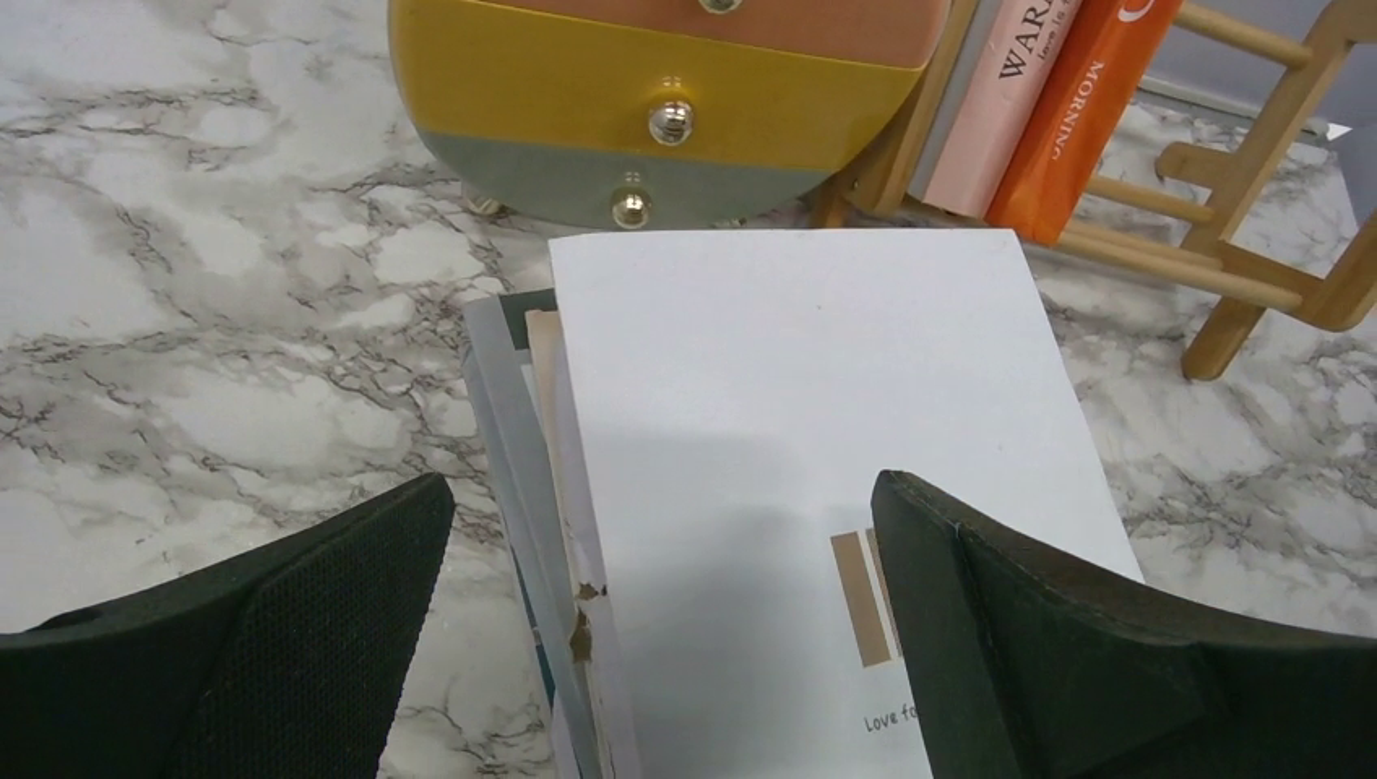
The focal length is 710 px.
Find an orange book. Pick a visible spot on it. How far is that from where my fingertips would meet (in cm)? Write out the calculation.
Where the fingertips would meet: at (660, 485), depth: about 14.9 cm
Orange book: at (1077, 122), depth: about 32.3 cm
Forward = object depth - fingertip depth = 32.3 - 14.9 = 17.4 cm
Right of the fingertips: about 18.5 cm
Down from the fingertips: about -14.6 cm
Straight-line distance = sqrt(forward^2 + right^2 + down^2) = sqrt(17.4^2 + 18.5^2 + (-14.6)^2) = 29.3 cm
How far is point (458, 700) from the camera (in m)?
0.348
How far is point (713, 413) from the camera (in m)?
0.175
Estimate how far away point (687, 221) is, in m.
0.420
